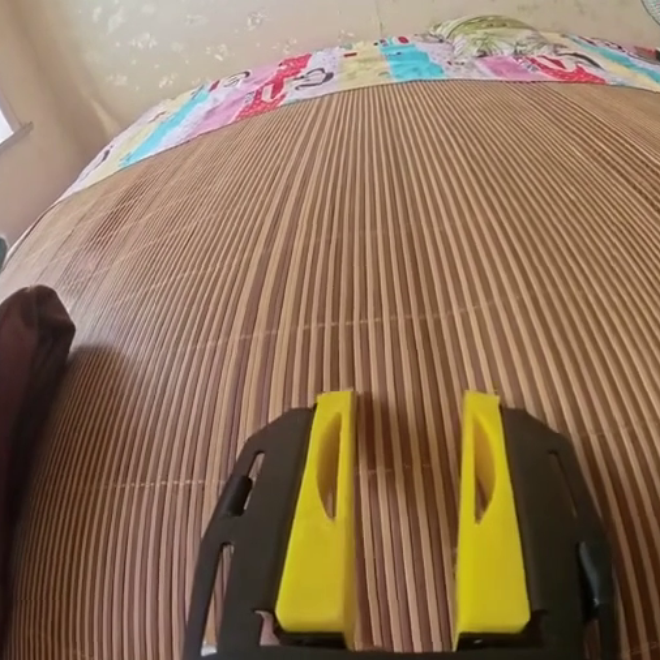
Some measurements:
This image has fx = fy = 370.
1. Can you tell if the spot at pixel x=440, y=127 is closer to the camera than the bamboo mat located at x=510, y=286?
No.
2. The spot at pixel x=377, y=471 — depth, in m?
0.156
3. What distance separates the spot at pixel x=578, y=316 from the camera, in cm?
18.0
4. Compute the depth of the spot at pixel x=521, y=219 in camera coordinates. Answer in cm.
25.2
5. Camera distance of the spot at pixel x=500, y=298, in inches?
8.0
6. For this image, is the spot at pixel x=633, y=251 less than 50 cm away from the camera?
Yes.
